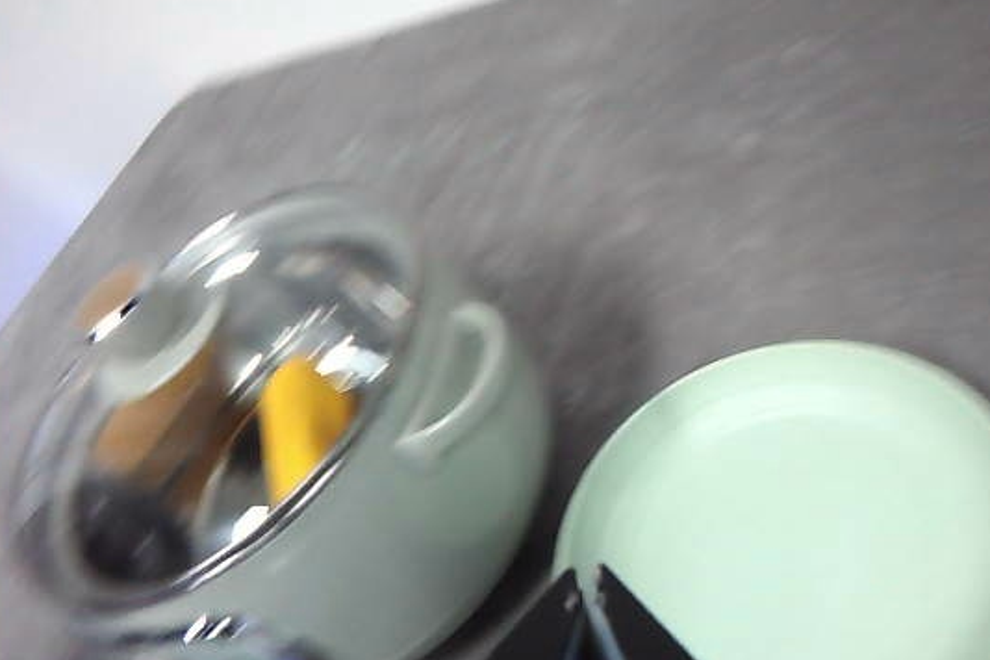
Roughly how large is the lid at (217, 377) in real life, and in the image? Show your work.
Actual size ≈ 22.4 cm
Opposite edges: (34, 561), (377, 218)
Size in pixels = √((377 − 34)² + (561 − 218)²) = 485 px
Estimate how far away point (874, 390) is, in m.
0.372
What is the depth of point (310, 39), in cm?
95.3
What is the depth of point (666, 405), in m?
0.412
